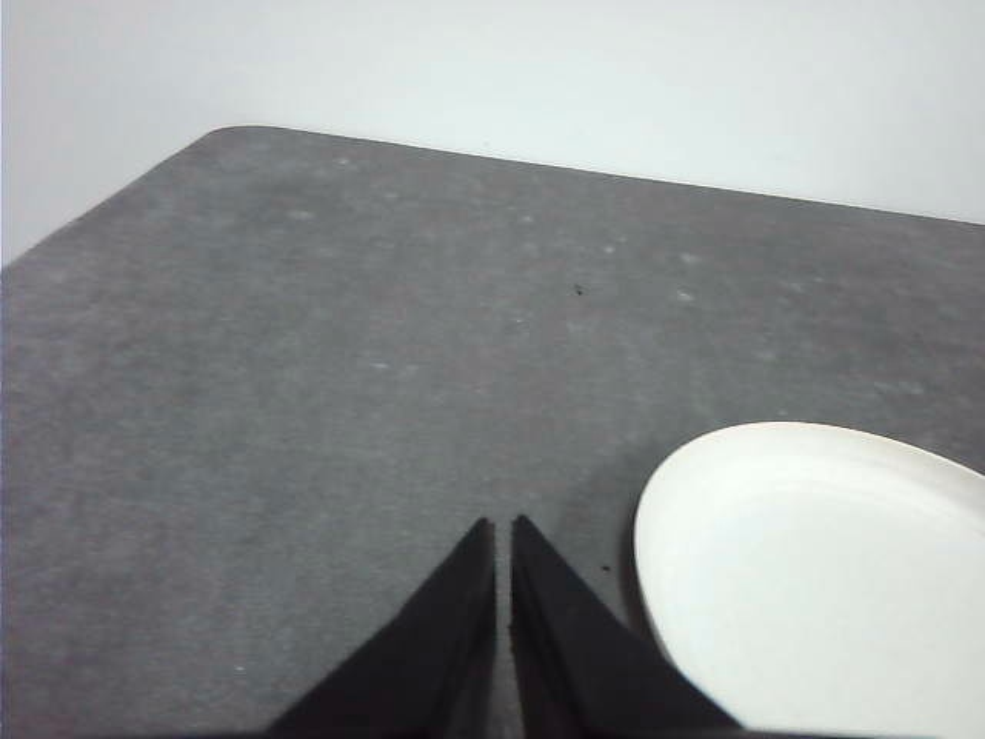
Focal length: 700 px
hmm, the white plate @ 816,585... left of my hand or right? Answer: Right
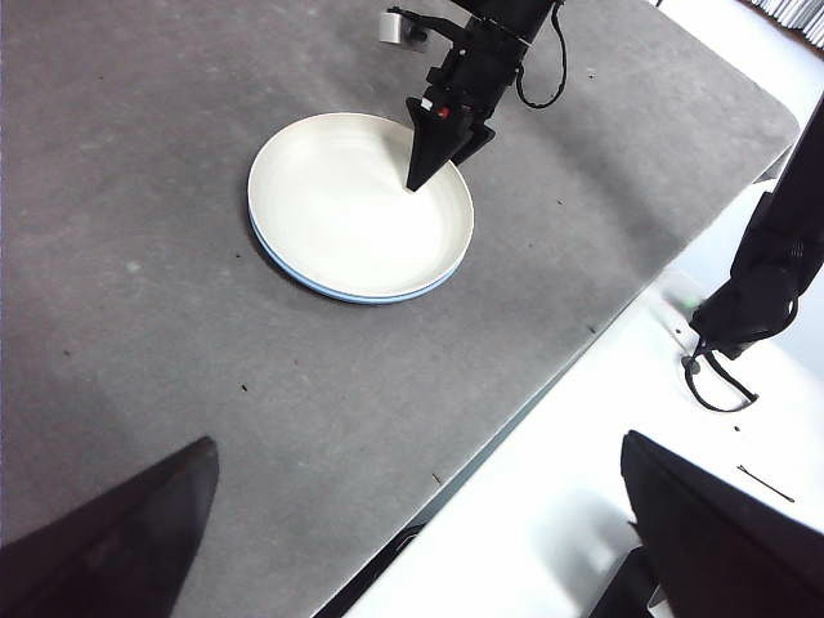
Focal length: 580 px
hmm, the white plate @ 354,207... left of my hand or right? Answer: Left
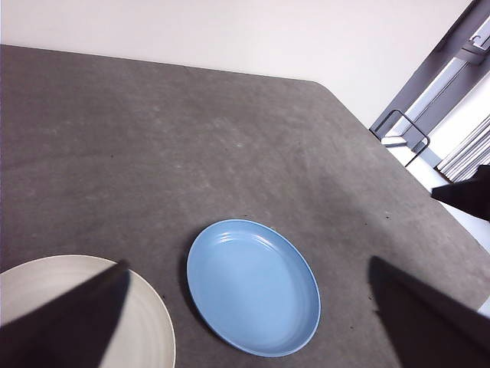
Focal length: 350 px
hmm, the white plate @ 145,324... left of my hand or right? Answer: Left
